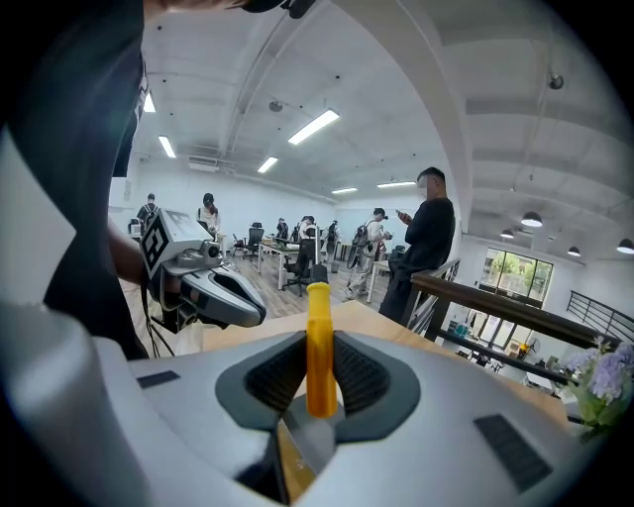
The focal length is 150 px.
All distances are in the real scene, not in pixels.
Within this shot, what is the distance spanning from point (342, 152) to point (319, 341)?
5082 millimetres

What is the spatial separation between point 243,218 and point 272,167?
2.229 meters

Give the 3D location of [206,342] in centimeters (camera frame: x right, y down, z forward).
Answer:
(-37.5, 28.5, 38.7)

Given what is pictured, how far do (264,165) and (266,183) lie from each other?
5.152 feet

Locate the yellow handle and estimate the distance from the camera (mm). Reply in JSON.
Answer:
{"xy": [320, 347], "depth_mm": 99}

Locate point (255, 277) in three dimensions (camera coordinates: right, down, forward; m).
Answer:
(-1.420, 0.468, 3.146)

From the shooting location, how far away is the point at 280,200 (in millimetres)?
5461

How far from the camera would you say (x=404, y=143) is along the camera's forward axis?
2.913 m

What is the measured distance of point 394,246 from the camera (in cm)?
488.1

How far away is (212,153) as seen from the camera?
3638mm

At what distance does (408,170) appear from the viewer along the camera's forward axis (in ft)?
13.406

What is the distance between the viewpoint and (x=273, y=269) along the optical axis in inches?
153.44

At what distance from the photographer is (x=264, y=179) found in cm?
500.8

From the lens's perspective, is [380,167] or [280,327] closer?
[280,327]

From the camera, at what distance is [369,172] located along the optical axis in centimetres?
504.6

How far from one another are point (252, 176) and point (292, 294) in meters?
4.594

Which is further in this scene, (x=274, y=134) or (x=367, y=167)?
(x=367, y=167)
